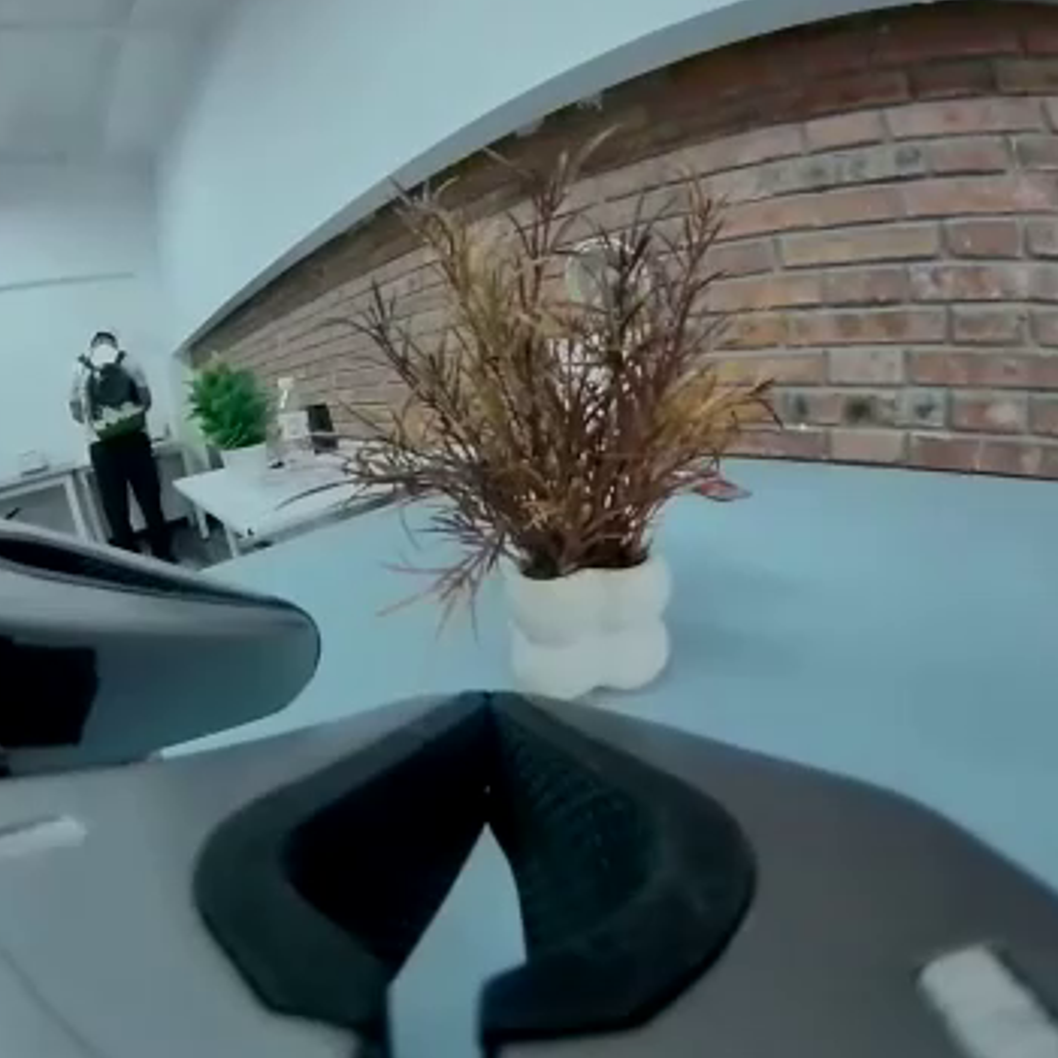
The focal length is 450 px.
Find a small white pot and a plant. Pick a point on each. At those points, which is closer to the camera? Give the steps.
Small white pot: at (587, 630), depth: about 22.3 cm
Plant: at (225, 394), depth: about 85.9 cm
Compare the depths: 22.3 < 85.9
Answer: small white pot
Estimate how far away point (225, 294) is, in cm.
179.0
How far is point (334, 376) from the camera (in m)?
1.511
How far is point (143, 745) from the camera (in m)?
0.069
